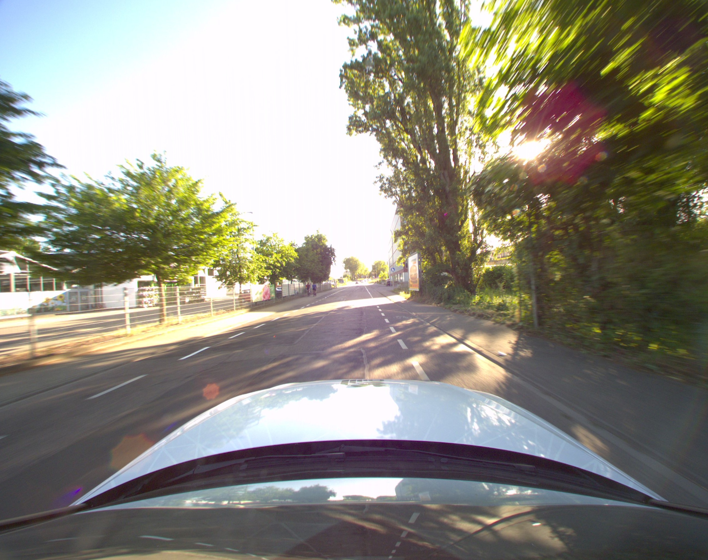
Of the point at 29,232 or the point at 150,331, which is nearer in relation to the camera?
the point at 29,232

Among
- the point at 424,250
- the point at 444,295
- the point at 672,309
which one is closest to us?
the point at 672,309

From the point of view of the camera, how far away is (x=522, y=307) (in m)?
7.32

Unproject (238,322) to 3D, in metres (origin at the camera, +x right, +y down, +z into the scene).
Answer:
(-5.82, 2.11, 12.83)

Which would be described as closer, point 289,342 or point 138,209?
point 289,342

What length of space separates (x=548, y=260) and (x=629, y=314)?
2.07m

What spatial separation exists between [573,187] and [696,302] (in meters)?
2.08

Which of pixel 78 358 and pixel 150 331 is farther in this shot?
pixel 150 331

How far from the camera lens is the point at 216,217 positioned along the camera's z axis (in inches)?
461

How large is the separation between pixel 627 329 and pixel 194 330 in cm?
1291

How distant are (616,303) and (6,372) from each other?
39.6 ft

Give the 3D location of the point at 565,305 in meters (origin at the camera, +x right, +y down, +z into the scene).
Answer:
(4.40, 0.58, 5.66)

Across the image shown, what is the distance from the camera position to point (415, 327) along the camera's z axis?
29.3 ft

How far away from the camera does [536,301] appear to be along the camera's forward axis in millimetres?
6579

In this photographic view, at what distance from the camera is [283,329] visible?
9.18m

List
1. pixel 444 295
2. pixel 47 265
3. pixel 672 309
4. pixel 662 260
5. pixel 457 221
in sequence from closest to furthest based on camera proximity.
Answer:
pixel 672 309, pixel 662 260, pixel 47 265, pixel 444 295, pixel 457 221

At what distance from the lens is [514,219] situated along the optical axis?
6692 mm

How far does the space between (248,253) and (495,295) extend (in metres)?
15.3

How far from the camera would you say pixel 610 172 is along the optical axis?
11.7 feet

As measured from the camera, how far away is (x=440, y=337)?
7164mm

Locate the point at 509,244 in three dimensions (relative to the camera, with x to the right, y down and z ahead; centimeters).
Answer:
(411, -92, 722)

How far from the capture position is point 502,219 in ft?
23.7

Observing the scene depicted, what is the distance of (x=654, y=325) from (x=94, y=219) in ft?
46.1
